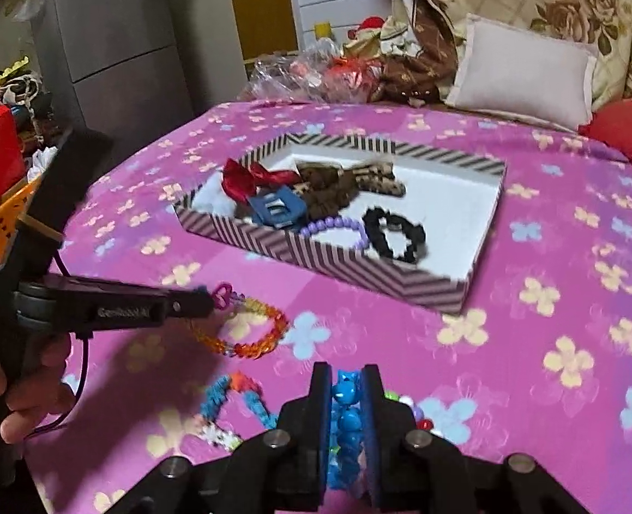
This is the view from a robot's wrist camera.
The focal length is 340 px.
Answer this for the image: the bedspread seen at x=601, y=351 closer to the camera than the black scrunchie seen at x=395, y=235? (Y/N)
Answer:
Y.
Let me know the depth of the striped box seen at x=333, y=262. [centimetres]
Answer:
26 cm.
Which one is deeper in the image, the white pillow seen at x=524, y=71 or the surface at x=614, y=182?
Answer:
The white pillow seen at x=524, y=71.
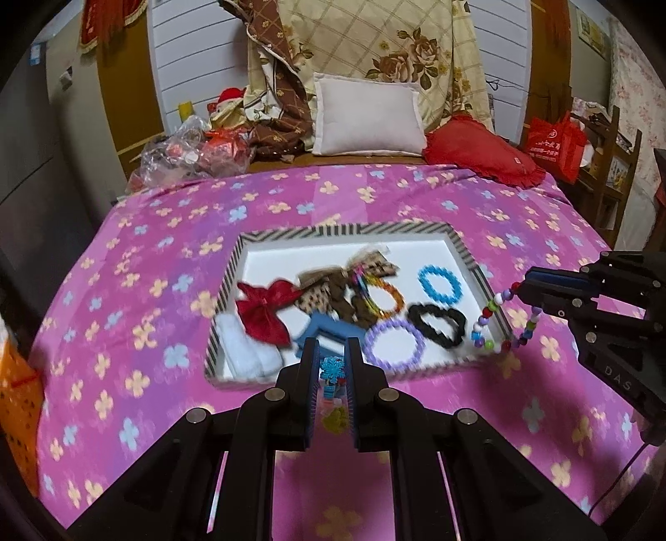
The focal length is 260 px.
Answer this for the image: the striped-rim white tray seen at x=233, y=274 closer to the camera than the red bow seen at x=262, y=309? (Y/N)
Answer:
N.
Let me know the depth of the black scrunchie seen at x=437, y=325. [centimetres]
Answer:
29 cm.
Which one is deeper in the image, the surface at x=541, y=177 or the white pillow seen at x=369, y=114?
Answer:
The white pillow seen at x=369, y=114.
